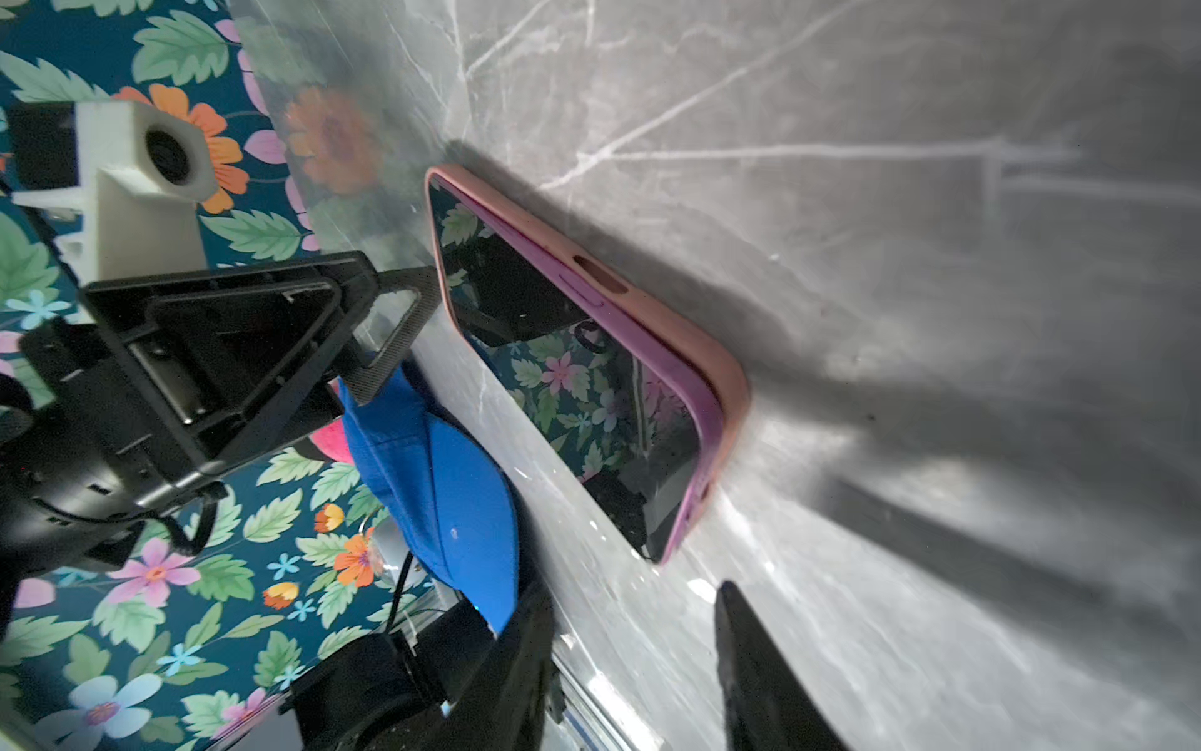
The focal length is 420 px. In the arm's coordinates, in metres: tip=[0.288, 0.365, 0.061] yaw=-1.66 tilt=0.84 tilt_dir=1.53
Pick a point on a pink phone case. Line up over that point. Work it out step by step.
Pink phone case: at (676, 351)
Going straight down, the gripper lands at: (737, 498)
Gap right in the picture ≈ -0.014 m
Gap up in the picture ≈ 0.044 m
Picture right, in the arm's axes = (cos(yaw), sin(yaw)) = (cos(-1.66), sin(-1.66)) = (-0.089, -0.996)
Picture up, in the arm's axes = (-sin(yaw), cos(yaw)) = (0.996, -0.089)
Move = gap right · picture right + gap up · picture up = -0.014 · (-0.089, -0.996) + 0.044 · (0.996, -0.089) = (0.045, 0.010) m
New position = tip + move = (0.288, 0.365) + (0.045, 0.010) = (0.333, 0.375) m
Length of the move = √(0.045² + 0.010²) = 0.046 m
Lined up before the move (within 0.02 m)? 0.046 ≥ 0.02, so no
